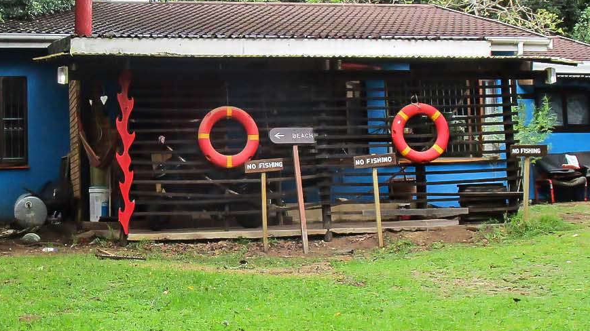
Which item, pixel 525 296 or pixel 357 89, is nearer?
pixel 525 296

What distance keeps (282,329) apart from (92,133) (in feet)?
21.6

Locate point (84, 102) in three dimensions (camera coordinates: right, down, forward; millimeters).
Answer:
(-2801, -831, 12121)

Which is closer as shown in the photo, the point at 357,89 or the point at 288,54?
the point at 288,54

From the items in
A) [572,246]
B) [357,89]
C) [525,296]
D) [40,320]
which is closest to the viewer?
[40,320]

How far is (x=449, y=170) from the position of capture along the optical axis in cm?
1354

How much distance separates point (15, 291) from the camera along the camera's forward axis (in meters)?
7.29

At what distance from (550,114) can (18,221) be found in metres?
10.0

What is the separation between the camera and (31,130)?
43.8 ft

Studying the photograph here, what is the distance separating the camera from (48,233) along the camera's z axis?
1176cm

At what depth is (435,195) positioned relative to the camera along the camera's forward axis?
40.4 ft

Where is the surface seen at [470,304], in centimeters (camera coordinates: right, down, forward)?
(128, 102, 714)

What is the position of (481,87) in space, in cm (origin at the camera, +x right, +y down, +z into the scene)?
(245, -105, 1267)

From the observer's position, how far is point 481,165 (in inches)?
526

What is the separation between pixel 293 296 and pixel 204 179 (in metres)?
4.08

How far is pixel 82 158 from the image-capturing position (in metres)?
12.4

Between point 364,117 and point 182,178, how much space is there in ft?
8.88

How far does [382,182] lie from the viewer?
1234 centimetres

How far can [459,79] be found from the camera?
12548 millimetres

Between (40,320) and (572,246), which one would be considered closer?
(40,320)

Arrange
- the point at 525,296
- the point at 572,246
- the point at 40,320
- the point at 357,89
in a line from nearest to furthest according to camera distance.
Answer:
the point at 40,320
the point at 525,296
the point at 572,246
the point at 357,89

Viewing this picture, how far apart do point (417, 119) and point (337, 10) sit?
561cm

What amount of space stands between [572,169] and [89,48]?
965 centimetres
